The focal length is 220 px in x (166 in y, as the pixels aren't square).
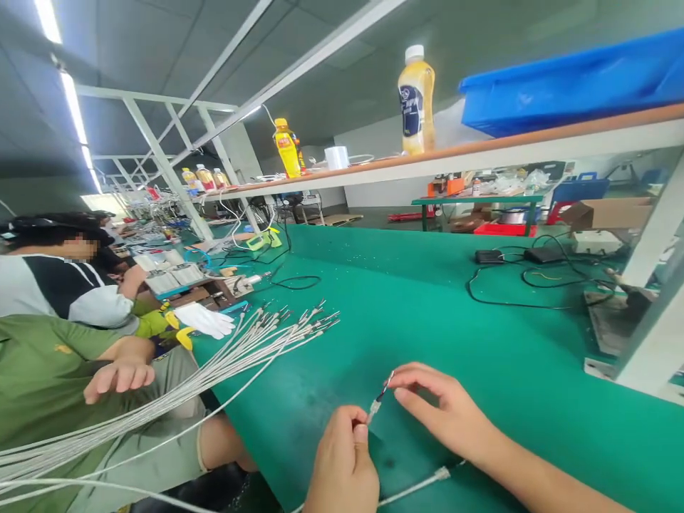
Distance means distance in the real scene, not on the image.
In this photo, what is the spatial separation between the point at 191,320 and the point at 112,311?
1.940 ft

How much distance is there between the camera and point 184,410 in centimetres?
72.6

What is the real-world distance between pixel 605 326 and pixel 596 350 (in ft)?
0.295

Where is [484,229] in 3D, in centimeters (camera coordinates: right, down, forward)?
(179.9, -45.1, 272.4)

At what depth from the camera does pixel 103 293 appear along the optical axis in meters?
0.882

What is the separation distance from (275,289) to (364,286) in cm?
31.2

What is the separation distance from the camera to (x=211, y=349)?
571mm

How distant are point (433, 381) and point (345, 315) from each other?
12.15 inches

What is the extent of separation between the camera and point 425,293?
2.025 ft

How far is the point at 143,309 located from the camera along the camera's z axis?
1155mm

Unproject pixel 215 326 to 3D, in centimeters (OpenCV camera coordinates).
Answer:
(-31.7, 23.5, 58.5)

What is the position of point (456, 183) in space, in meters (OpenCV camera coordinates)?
(1.350, -1.136, 2.555)

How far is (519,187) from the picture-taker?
6.619 ft

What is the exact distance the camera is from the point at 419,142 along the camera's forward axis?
16.92 inches

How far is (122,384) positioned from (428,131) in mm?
825

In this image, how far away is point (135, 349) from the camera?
61.2 cm

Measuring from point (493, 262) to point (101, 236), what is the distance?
5.342ft

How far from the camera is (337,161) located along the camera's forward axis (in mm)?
527
